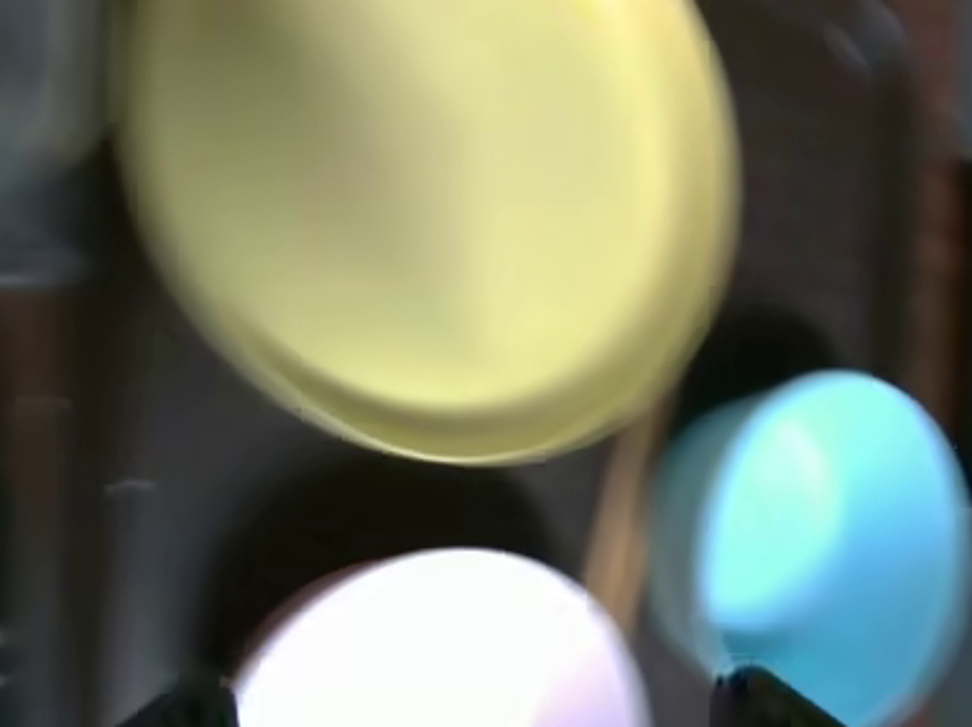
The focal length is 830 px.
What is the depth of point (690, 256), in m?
0.275
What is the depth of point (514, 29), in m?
0.256
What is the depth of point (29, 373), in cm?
20.6
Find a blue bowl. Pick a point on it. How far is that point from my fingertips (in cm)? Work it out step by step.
Where the fingertips would meet: at (463, 713), depth ~ 9.5 cm
Blue bowl: at (812, 544), depth ~ 31.8 cm
Forward = object depth - fingertip depth = 31.8 - 9.5 = 22.3 cm
Right of the fingertips ~ 13.2 cm
Down from the fingertips ~ 1.4 cm
Distance = sqrt(forward**2 + right**2 + down**2) = sqrt(22.3**2 + 13.2**2 + 1.4**2) = 26.0 cm
